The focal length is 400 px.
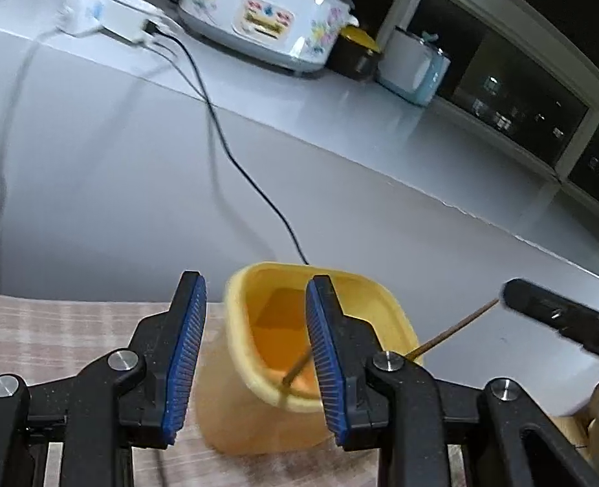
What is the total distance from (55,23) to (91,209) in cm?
22.0

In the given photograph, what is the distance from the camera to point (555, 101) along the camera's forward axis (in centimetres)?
114.9

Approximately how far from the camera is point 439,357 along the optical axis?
0.62 meters

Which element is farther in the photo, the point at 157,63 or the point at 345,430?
the point at 157,63

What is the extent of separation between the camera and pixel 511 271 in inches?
19.86

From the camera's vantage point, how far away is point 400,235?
1.477 ft

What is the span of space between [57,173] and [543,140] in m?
1.49

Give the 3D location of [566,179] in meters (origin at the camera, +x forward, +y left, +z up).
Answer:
(1.327, -1.086, 0.207)

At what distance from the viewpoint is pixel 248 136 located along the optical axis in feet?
1.21

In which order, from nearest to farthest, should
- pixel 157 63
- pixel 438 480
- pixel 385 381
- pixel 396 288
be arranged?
pixel 438 480 < pixel 385 381 < pixel 157 63 < pixel 396 288

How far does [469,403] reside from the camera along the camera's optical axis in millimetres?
72

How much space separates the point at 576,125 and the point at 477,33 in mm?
598

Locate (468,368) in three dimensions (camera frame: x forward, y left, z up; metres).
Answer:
(0.656, -0.308, -0.235)

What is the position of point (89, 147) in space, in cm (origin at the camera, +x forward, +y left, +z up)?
(36.8, 22.0, 9.6)

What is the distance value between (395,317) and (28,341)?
0.30 m

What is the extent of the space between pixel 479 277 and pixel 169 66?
0.47m

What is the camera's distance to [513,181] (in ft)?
2.53

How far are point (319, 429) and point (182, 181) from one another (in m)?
0.28

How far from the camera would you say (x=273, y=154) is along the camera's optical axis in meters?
0.38

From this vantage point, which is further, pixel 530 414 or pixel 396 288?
pixel 396 288

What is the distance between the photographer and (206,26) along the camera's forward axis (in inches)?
19.15

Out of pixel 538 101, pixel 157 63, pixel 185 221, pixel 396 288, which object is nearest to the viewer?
pixel 157 63

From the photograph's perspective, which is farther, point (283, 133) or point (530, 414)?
point (283, 133)
